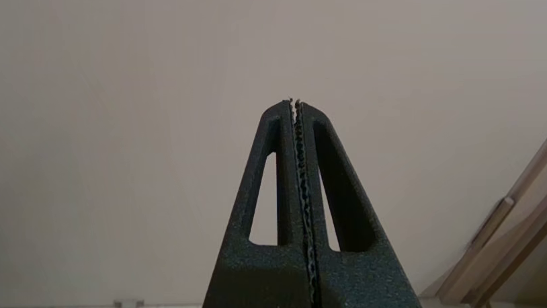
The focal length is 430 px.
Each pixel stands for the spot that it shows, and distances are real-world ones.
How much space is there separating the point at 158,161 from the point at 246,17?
0.24 m

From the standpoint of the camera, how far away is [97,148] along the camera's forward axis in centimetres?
55.8

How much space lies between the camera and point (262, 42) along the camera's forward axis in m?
0.48

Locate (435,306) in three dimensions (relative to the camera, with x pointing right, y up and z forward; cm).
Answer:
(31.8, -30.1, 88.7)

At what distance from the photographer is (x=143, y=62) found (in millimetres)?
484

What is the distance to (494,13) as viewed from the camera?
0.47 metres

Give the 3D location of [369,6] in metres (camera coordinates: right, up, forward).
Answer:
(0.100, 0.158, 0.462)

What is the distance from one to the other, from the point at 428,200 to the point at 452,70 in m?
0.24

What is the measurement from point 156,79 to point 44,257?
406 millimetres

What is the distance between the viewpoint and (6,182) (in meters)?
0.58

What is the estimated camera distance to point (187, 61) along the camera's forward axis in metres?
0.49

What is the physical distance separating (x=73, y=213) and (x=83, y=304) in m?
0.28

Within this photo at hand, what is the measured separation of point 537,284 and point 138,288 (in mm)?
728

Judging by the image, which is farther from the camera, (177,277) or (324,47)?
(177,277)

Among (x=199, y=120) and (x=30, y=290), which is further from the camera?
(x=30, y=290)

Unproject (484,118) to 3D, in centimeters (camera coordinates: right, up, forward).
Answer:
(27.2, 4.8, 57.8)

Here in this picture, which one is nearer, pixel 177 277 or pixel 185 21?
pixel 185 21

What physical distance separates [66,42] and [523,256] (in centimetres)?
77.4

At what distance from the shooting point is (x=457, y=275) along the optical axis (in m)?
0.84

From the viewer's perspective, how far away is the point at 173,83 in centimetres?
50.9

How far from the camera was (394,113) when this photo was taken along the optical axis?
56.8cm
